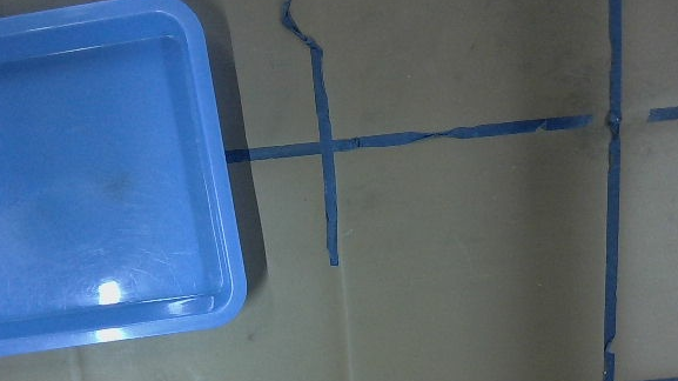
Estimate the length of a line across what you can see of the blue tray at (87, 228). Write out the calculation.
Actual size ~ 26.1 cm
Edge pixels: (48, 11), (92, 342)
Size in pixels = sqrt((92 - 48)**2 + (342 - 11)**2) = 334 px
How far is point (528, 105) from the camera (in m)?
0.446
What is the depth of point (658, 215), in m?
0.463
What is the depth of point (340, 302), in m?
0.483
